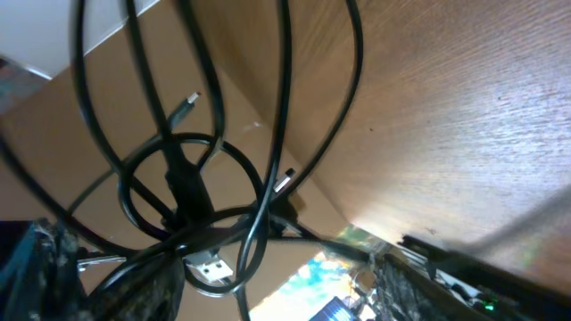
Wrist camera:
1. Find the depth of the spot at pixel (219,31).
~55.8 cm.
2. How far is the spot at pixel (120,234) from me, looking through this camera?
~75.9 cm.
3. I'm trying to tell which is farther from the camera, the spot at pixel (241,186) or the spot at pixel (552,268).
The spot at pixel (241,186).
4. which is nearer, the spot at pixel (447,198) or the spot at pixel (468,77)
The spot at pixel (468,77).
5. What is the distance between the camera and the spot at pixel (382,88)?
~26.3 cm.
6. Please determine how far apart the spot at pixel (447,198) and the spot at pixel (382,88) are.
~14.0 cm.
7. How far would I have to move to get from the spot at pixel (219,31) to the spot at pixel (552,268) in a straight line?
~58.2 cm.
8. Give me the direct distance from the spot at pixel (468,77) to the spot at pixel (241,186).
~67.8 cm.
